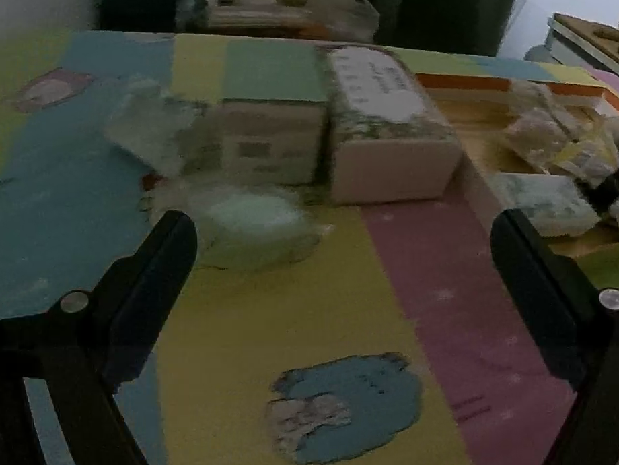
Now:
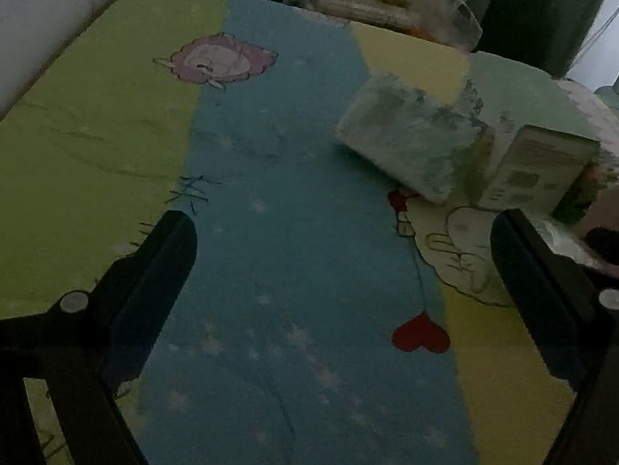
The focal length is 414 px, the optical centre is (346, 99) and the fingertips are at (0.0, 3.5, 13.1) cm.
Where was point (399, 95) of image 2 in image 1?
[143, 92]
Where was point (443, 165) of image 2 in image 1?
[172, 146]
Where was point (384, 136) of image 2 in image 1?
[133, 128]
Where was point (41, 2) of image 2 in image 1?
out of view
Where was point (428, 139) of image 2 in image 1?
[161, 125]
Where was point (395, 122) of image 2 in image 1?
[140, 115]
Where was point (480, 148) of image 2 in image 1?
[205, 127]
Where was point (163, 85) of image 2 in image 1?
[5, 119]
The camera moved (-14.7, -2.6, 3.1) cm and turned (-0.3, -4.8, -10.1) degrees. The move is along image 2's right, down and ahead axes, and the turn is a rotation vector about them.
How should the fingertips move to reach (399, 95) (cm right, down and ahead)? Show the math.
In image 1: (143, 92)
Lens distortion: too large to triangulate
Estimated depth ≈ 24.1 cm
Right of the camera = (x − centre x) × depth ÷ focal length = (399 − 346) × 24.1 ÷ 414 = 3.1 cm
Down from the camera = (y − centre y) × depth ÷ focal length = (95 − 99) × 24.1 ÷ 414 = -0.2 cm
Offset = (right, down, depth) − fingertips = (3.1, -0.2, 24.1) − (0.0, 3.5, 13.1) = (3.1, -3.7, 11.0) cm
Between the fingers? no
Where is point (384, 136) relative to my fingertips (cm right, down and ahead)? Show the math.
In image 1: (133, 128)
Lens distortion: too large to triangulate
Estimated depth ≈ 23.6 cm
Right of the camera = (x − centre x) × depth ÷ focal length = (384 − 346) × 23.6 ÷ 414 = 2.2 cm
Down from the camera = (y − centre y) × depth ÷ focal length = (136 − 99) × 23.6 ÷ 414 = 2.1 cm
Offset = (right, down, depth) − fingertips = (2.2, 2.1, 23.6) − (0.0, 3.5, 13.1) = (2.2, -1.4, 10.5) cm
Between the fingers? no
